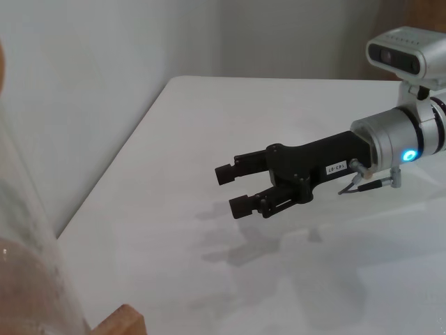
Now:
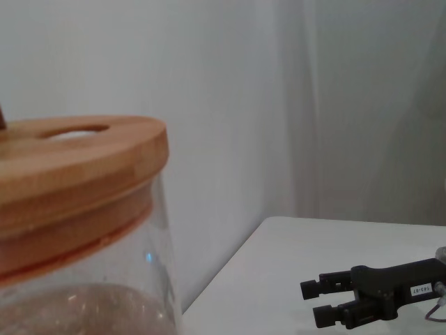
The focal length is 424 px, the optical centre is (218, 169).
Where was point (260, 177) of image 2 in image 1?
[161, 31]
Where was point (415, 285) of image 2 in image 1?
[331, 164]
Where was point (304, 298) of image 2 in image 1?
[220, 183]
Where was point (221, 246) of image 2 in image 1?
[122, 117]
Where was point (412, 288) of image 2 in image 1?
[327, 167]
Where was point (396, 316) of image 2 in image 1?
[311, 198]
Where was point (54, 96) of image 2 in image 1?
out of view
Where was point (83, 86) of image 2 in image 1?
out of view
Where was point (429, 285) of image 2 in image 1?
[344, 162]
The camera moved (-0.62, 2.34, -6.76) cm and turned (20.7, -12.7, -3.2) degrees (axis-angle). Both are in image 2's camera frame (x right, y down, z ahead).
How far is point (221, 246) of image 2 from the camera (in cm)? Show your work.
In image 1: (122, 117)
Lens distortion: small
Without the rotation = (122, 117) rotated by (-20.7, 12.7, 3.2) degrees = (216, 270)
Shift in y = 270 - 246 = 24 px
Pixels from centre = 270 - 169 = 101 px
Depth = (focal length · move down - pixels from centre · move ahead) / shift = (424 · 2.34 - 101 · (-6.76)) / 24 = (992.16 - (-682.76)) / 24 = 1674.92 / 24 = 69.8 cm
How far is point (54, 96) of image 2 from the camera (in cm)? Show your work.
In image 1: out of view, so can't triangulate
Depth by eye ≈ 37.1 cm
